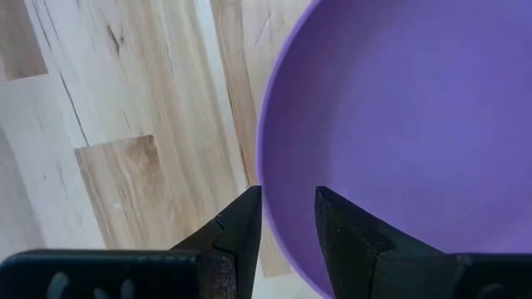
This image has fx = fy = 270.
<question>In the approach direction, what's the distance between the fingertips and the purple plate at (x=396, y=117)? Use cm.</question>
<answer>5.1 centimeters</answer>
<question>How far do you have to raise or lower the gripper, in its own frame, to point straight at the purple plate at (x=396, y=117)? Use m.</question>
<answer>0.022 meters up</answer>
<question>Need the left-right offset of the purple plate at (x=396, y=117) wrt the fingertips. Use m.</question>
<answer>0.061 meters to the right</answer>
